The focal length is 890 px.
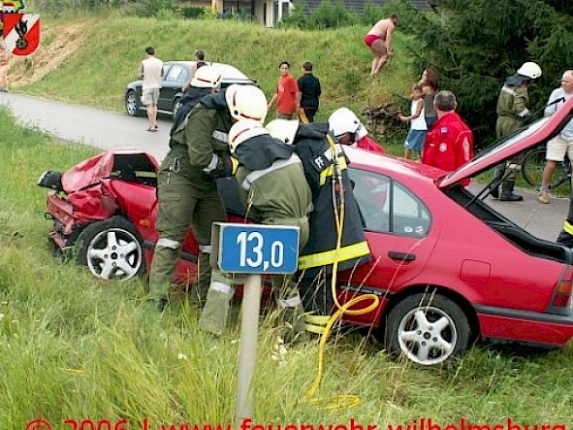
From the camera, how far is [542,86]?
1473 cm

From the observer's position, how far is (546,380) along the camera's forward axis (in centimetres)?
598

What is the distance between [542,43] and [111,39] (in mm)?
23436

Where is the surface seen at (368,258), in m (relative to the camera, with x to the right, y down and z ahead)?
(0.55, 0.29, 5.93)

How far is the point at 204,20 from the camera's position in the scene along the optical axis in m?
32.7

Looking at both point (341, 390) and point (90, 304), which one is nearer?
point (341, 390)

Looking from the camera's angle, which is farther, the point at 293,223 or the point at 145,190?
the point at 145,190

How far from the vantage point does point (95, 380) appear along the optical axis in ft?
13.3

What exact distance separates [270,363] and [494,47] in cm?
1257

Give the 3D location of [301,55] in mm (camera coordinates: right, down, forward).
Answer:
(421, -4608, 25813)

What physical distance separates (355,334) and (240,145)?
1.71m

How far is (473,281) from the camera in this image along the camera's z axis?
5.96 m

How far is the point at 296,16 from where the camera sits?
3209 cm

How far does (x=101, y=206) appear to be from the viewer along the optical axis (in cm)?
720

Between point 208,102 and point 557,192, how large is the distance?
869 centimetres

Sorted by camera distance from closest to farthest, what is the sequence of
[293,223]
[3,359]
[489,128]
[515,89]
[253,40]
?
1. [3,359]
2. [293,223]
3. [515,89]
4. [489,128]
5. [253,40]

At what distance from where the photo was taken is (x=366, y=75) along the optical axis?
2311 centimetres

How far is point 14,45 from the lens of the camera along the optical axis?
1107 centimetres

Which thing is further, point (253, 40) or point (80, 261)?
point (253, 40)

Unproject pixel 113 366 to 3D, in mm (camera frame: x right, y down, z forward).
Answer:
(-797, 698, 4112)

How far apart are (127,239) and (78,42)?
3067cm

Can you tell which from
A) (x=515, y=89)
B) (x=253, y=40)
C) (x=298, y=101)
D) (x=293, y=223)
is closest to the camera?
(x=293, y=223)

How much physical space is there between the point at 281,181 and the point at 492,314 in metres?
1.70
